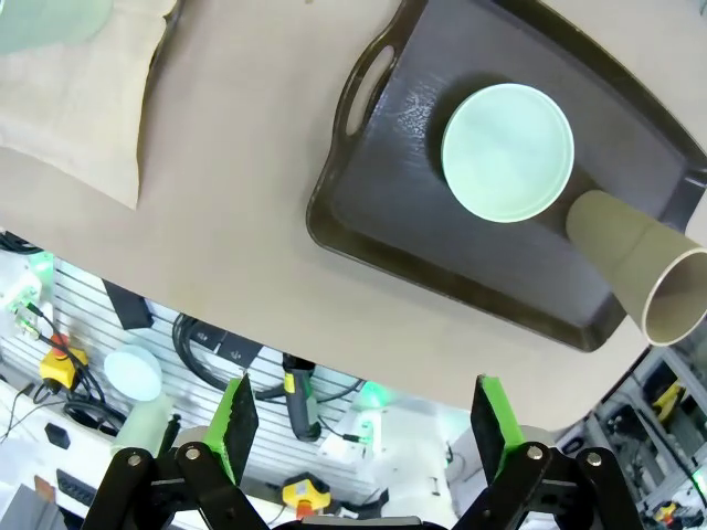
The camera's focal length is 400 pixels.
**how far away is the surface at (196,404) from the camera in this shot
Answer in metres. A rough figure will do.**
0.71 m.

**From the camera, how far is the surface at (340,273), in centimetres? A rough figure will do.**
41 cm.

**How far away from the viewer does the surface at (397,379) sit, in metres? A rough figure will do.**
0.48 m.

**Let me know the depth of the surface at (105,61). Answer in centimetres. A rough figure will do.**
27 cm.

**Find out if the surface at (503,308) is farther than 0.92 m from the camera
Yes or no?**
No.

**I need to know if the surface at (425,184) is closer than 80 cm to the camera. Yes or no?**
Yes.

